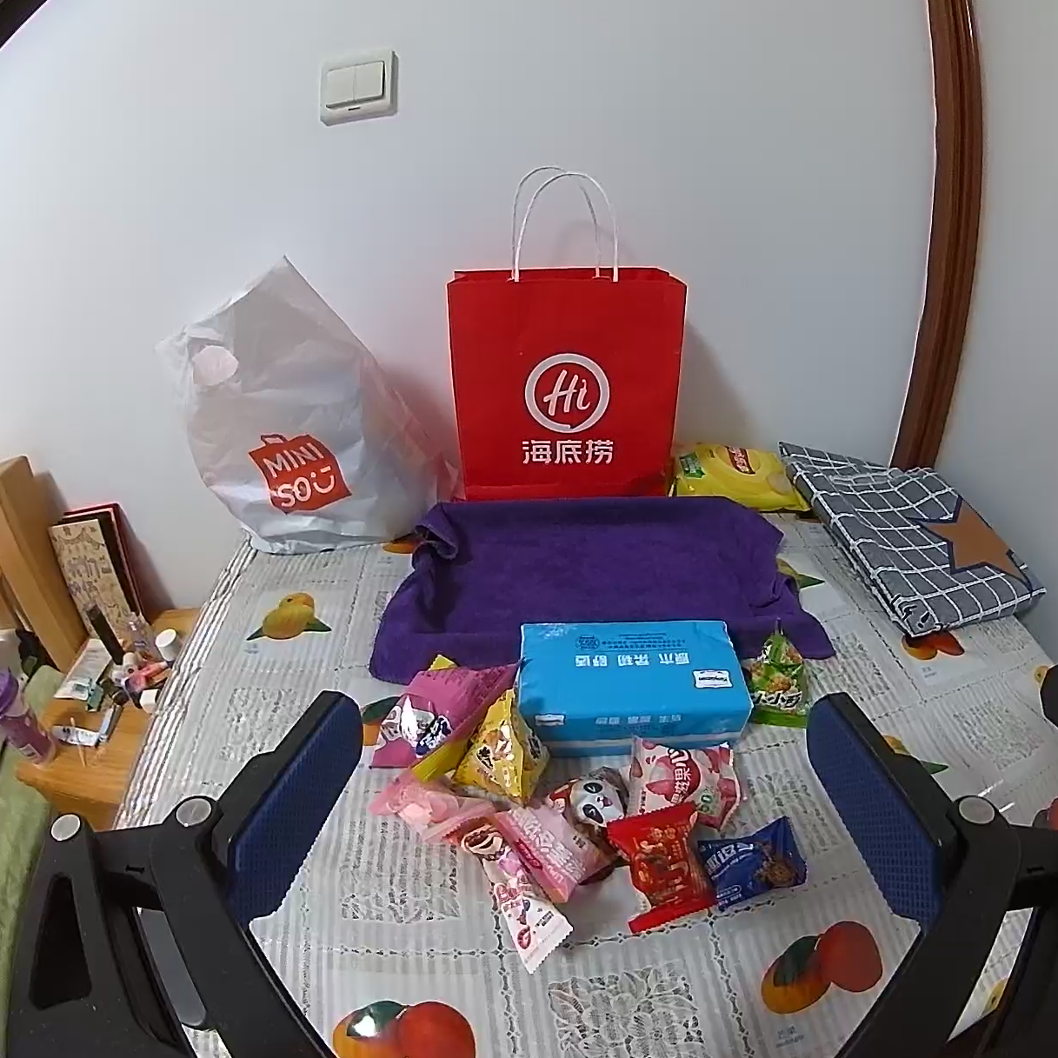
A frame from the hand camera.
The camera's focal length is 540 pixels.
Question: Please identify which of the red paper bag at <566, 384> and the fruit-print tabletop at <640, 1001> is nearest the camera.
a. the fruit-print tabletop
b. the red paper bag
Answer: a

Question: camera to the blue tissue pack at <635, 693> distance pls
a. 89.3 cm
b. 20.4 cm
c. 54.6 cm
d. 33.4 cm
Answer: d

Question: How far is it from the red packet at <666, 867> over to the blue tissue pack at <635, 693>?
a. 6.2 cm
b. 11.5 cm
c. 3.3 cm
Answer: b

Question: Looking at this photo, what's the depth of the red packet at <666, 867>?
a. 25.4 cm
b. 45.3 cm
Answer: a

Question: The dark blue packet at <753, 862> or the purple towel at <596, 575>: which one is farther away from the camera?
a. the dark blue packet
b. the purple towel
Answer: b

